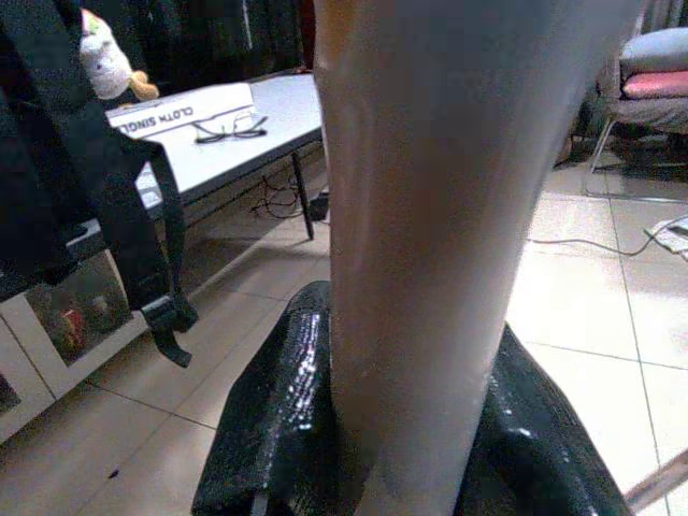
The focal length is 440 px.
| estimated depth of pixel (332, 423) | 59mm |
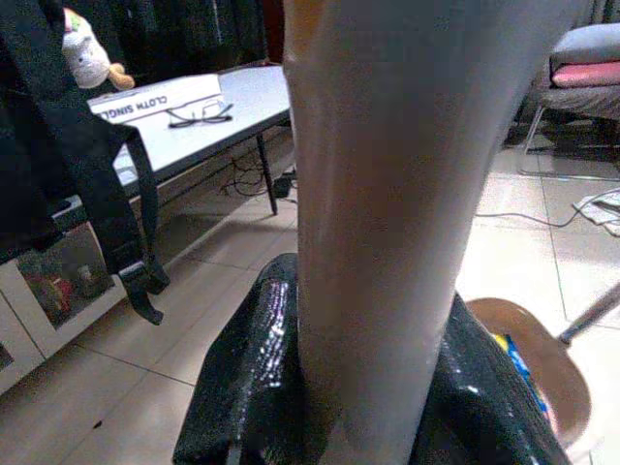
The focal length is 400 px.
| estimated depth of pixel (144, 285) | 453mm |
